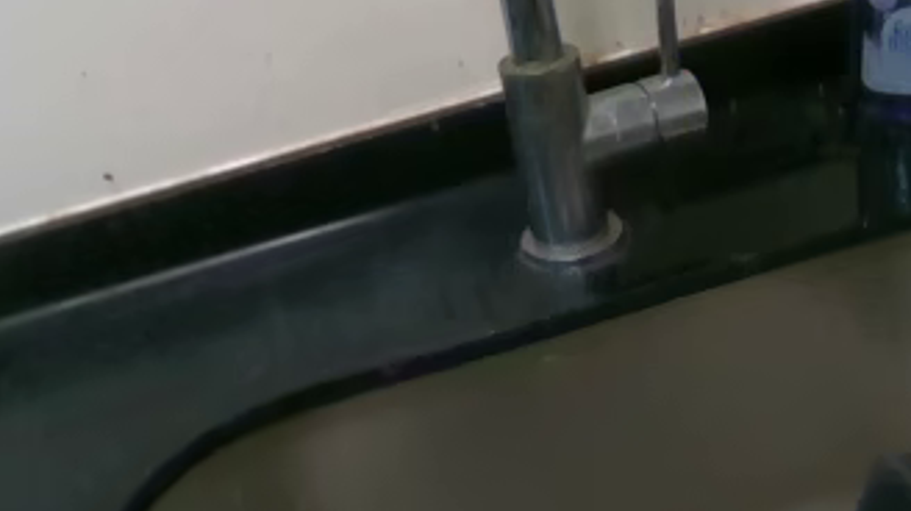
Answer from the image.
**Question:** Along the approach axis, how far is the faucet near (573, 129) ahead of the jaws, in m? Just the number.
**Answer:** 0.306

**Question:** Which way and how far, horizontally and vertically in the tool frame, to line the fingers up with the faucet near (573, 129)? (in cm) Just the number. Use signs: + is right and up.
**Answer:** [6.8, -10.8]

